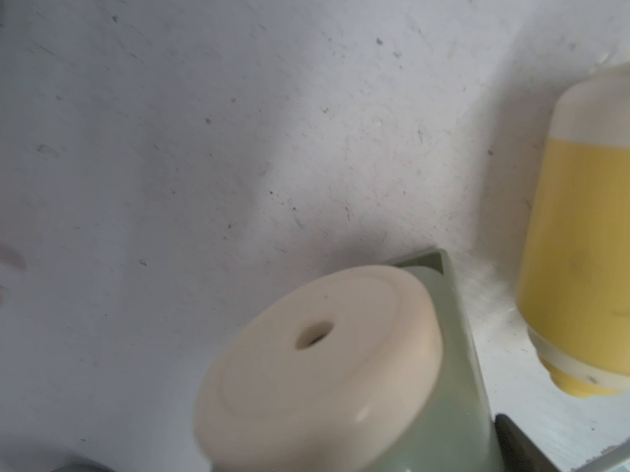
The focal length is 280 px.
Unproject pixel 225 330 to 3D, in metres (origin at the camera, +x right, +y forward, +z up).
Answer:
(-0.046, 0.160, -0.048)

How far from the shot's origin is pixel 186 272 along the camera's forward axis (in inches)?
5.98

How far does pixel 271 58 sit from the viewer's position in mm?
102

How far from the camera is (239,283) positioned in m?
0.144

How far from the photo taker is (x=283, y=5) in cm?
9.6

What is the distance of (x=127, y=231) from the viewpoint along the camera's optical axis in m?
0.152

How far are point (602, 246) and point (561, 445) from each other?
13.6cm

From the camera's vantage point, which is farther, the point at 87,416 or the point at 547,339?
the point at 87,416

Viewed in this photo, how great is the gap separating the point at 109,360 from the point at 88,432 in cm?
9.1

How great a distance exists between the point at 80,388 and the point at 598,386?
0.952ft

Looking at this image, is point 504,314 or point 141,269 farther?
point 141,269

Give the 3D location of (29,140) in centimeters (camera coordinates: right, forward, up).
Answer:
(-11.5, 14.7, 3.6)

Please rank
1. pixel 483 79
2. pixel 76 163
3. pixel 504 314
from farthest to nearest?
pixel 76 163 → pixel 504 314 → pixel 483 79

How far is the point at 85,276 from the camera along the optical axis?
0.173 meters

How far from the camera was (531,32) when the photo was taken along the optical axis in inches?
2.94

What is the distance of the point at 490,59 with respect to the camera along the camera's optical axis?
0.080 m

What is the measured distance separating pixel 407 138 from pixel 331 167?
0.029 m

